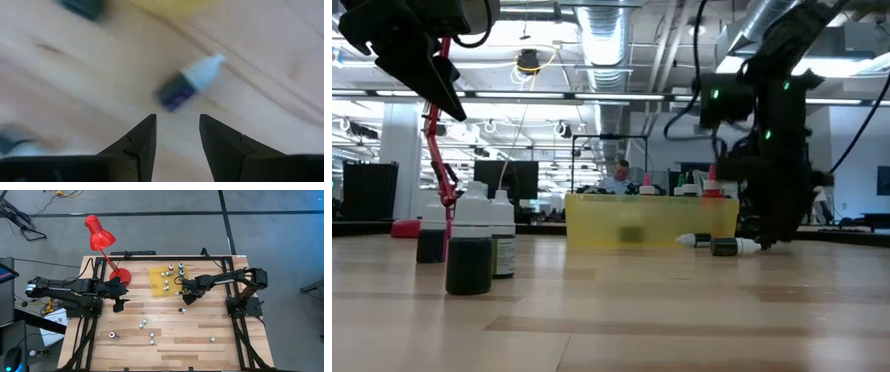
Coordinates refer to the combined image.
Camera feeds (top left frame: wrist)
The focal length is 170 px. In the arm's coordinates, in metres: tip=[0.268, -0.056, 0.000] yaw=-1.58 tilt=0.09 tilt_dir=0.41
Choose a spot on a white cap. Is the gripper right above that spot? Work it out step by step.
White cap: pixel (203, 72)
Going straight down, the gripper lands at: (177, 112)
Error right in the picture ≈ 0.018 m
Error up in the picture ≈ 0.030 m
Picture right, in the arm's axes = (cos(yaw), sin(yaw)) = (cos(-1.58), sin(-1.58)) = (-0.009, -1.000)
Picture up, in the arm's axes = (-sin(yaw), cos(yaw)) = (1.000, -0.009)
Move = error right × picture right + error up × picture up = 0.018 × (-0.009, -1.000) + 0.030 × (1.000, -0.009) = (0.030, -0.018) m
Goal = tip + move = (0.268, -0.056) + (0.030, -0.018) = (0.298, -0.074) m
Distance to move = √(0.030² + (-0.018)²) = 0.035 m
Lined up (within 0.02 m)? 0.035 ≥ 0.02, so no
